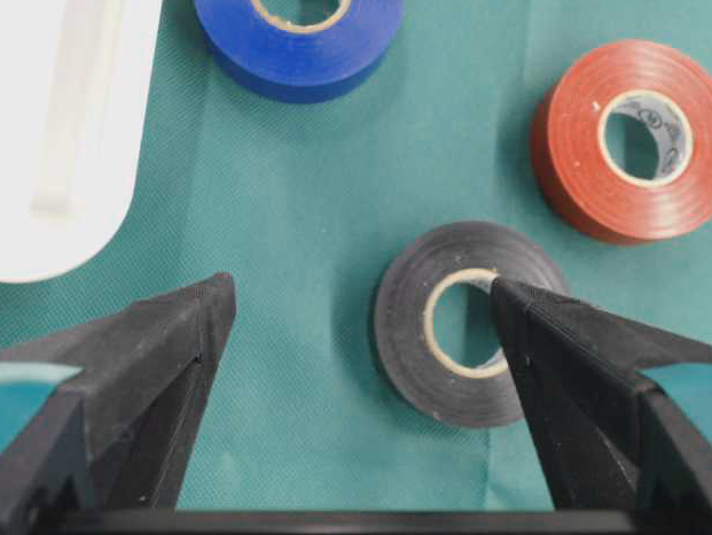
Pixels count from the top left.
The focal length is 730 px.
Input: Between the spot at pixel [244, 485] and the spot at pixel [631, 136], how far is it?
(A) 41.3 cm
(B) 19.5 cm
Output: B
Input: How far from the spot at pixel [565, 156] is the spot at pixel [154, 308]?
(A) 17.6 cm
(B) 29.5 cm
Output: A
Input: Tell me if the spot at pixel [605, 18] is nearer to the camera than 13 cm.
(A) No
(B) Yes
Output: A
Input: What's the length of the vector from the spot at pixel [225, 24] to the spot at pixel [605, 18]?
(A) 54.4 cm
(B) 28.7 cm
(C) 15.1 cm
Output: C
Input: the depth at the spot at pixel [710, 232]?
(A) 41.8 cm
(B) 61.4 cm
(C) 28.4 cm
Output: C
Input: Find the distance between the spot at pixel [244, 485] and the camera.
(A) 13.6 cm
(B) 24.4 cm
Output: B
